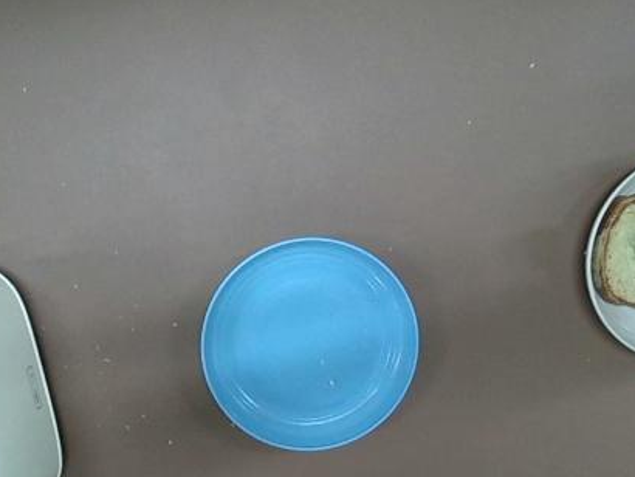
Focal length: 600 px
Operator: i need the depth for the spot at pixel <178, 446>
Use centimeters. Reply in plain English.
Robot: Roughly 55.0 cm from the viewpoint.
Operator: Camera-to-spot at pixel <456, 171> range? Use centimeters. Reply in plain English.
Robot: I'd say 57.2 cm.
Operator: The spot at pixel <178, 446> and the spot at pixel <30, 449>: distance? Use centimeters. Reply in plain English.
Robot: My estimate is 14.2 cm.
Operator: What distance separates the spot at pixel <287, 93> from the camera? Use centimeters. Reply in plain English.
Robot: I'd say 54.7 cm.
Operator: Determine whether the spot at pixel <30, 449> or the spot at pixel <140, 428> is closer to the camera. Reply in plain English.
Robot: It looks like the spot at pixel <30, 449> is nearer.
